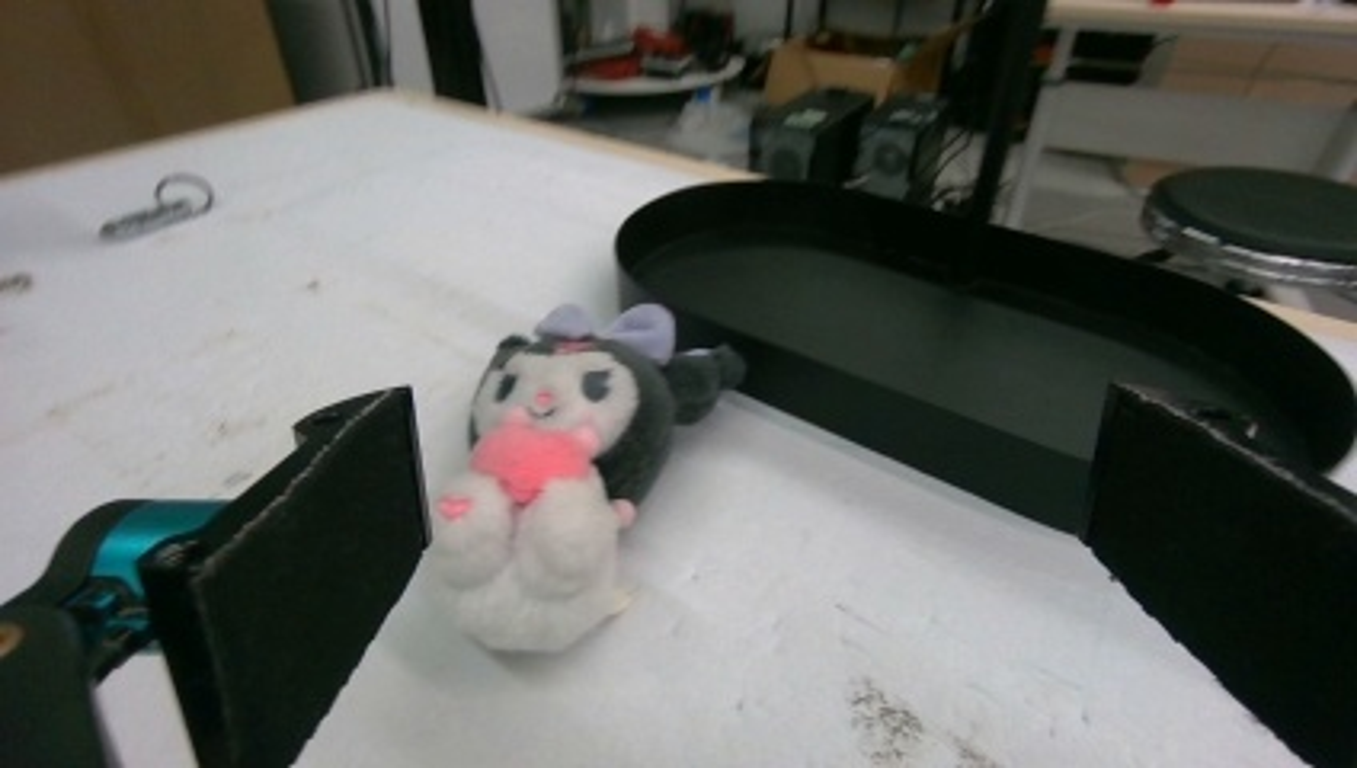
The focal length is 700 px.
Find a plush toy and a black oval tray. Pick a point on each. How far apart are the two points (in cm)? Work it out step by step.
Plush toy: pixel (587, 392), depth ≈ 20.1 cm
Black oval tray: pixel (939, 334), depth ≈ 31.6 cm
Gap across the image ≈ 14.7 cm
Depth gap = 31.6 - 20.1 = 11.5 cm
Distance = √(gap across the image² + depth gap²) = √(14.7² + 11.5²) = 18.7 cm
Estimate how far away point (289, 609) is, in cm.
6.5
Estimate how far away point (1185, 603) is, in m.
0.07
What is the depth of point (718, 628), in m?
0.20
